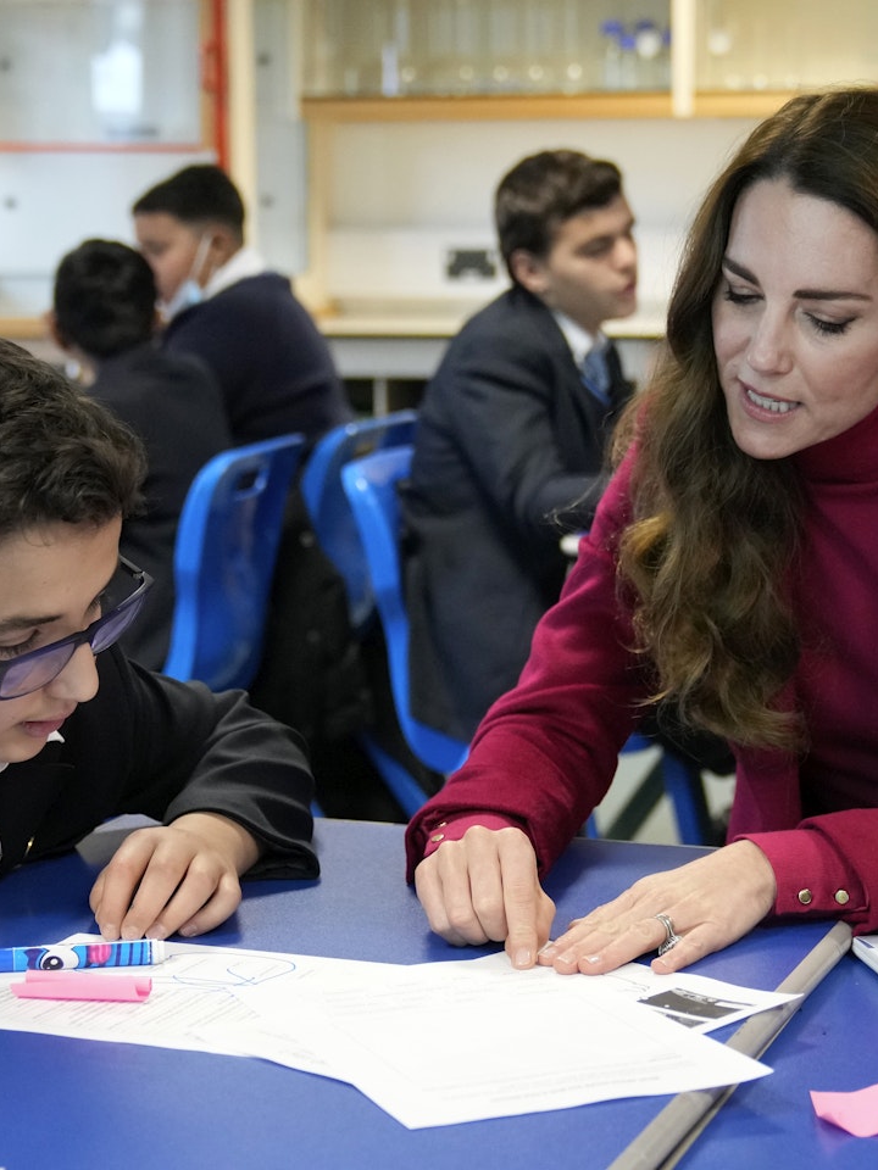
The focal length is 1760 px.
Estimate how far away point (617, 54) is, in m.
5.992
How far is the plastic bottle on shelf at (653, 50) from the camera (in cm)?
592.6
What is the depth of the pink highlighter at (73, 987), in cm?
106.2
